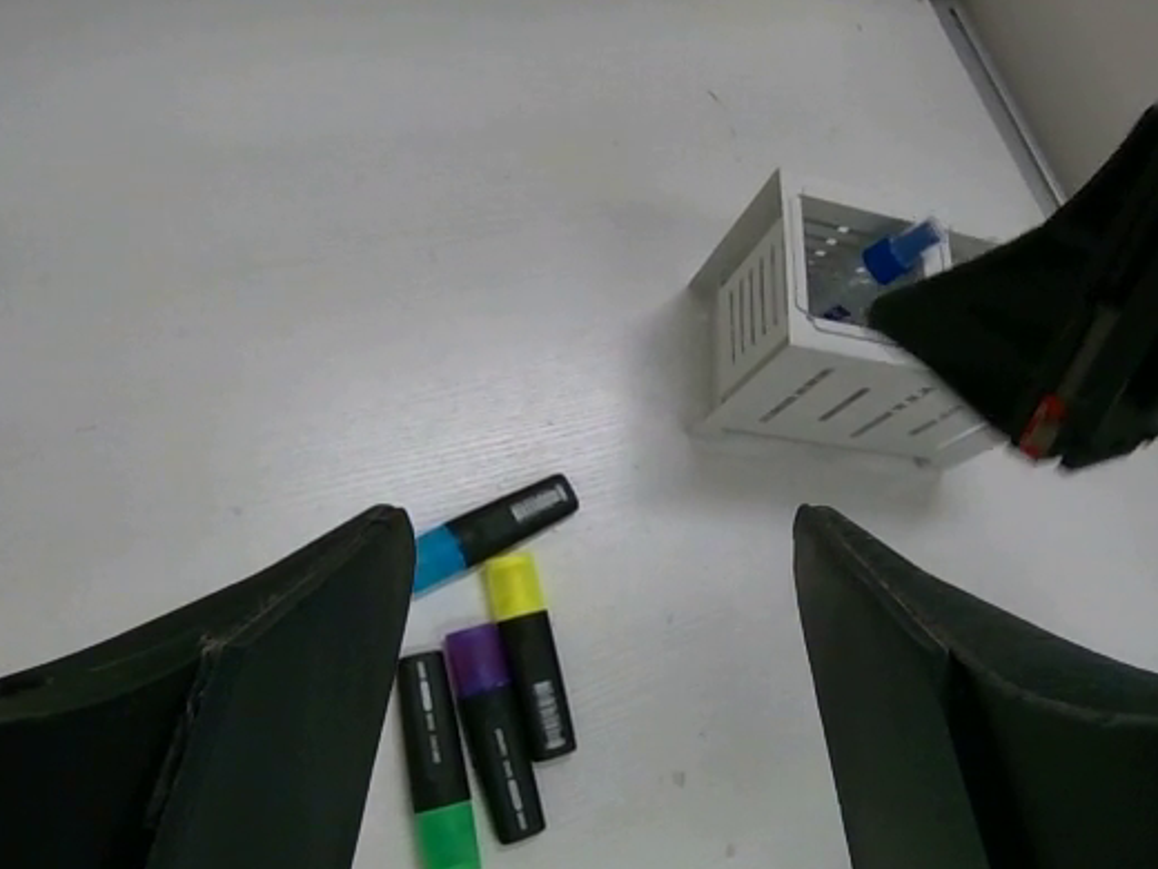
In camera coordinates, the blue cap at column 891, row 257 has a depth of 19 in.
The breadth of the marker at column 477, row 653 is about 1 in.
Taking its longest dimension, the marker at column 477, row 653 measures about 4 in.
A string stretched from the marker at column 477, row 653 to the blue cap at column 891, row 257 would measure 12 in.
